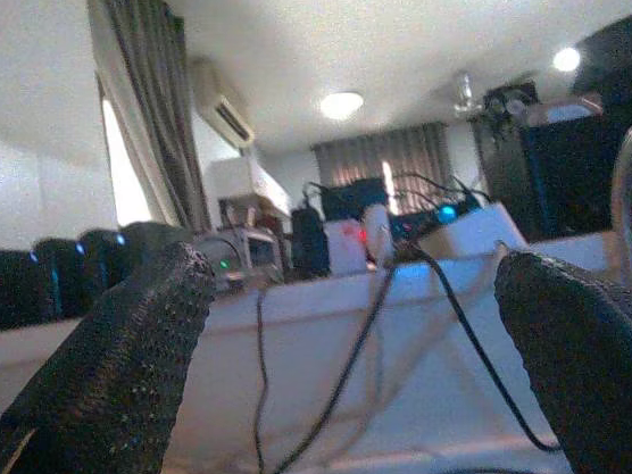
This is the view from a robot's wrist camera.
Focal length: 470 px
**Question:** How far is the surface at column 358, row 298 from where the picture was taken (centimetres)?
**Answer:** ~49.0 centimetres

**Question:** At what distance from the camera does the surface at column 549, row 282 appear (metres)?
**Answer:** ~0.084 metres

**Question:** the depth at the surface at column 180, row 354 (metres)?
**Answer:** ~0.084 metres

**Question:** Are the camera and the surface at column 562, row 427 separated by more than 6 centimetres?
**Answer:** yes

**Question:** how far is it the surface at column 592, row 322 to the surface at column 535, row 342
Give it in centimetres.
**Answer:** ~1.8 centimetres

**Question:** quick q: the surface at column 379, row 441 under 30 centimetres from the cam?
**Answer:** no

